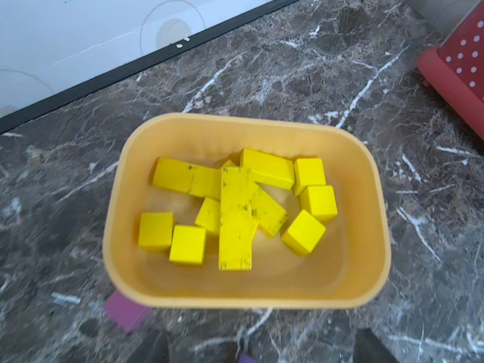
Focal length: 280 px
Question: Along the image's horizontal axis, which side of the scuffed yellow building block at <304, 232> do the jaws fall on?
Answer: left

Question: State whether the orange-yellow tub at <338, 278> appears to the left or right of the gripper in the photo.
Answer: right

